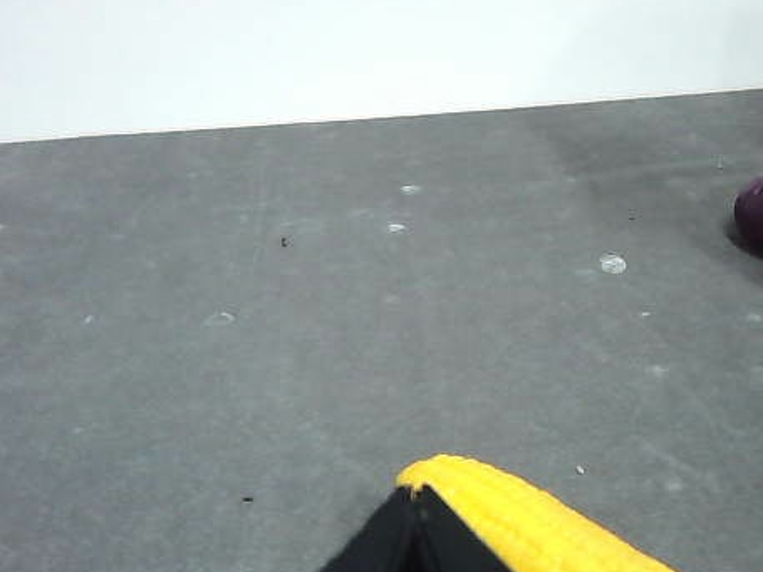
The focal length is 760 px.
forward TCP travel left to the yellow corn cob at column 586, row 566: 7 centimetres
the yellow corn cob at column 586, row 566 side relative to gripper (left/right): Right
